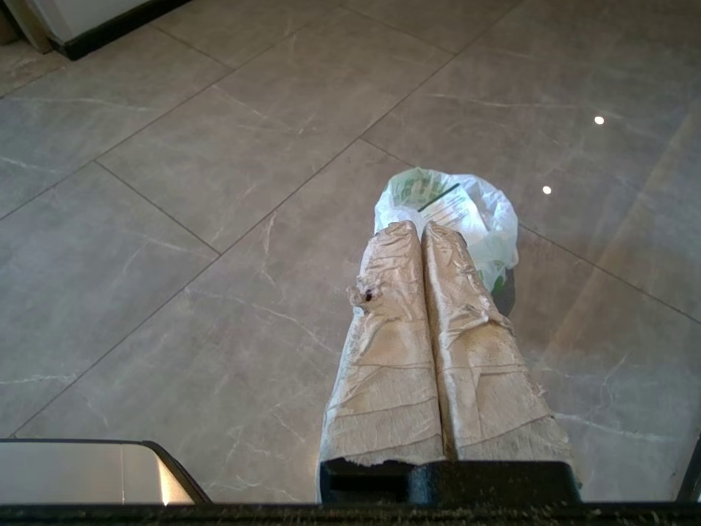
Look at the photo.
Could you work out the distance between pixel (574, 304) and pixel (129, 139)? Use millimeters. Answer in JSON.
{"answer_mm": 1002}
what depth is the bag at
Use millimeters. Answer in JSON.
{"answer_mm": 741}
